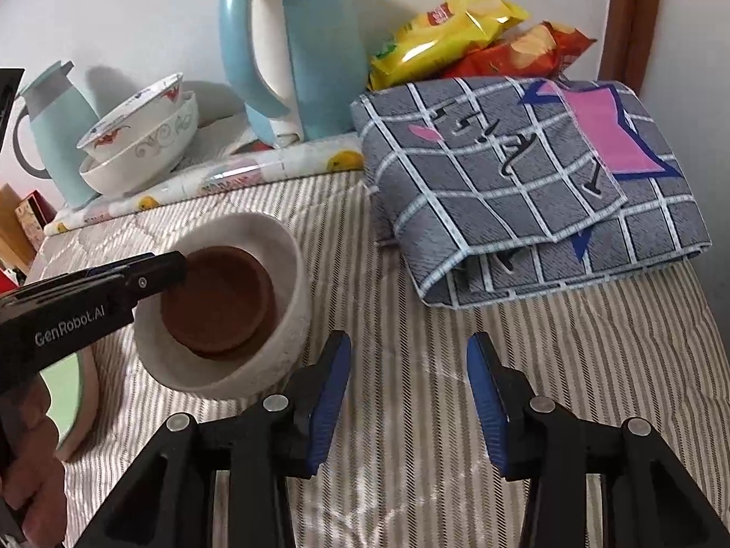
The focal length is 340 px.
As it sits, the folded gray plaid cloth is 0.077 m tall.
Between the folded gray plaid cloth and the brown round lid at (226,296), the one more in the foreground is the brown round lid.
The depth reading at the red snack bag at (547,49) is 0.231 m.
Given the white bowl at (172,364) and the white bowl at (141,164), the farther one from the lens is the white bowl at (141,164).
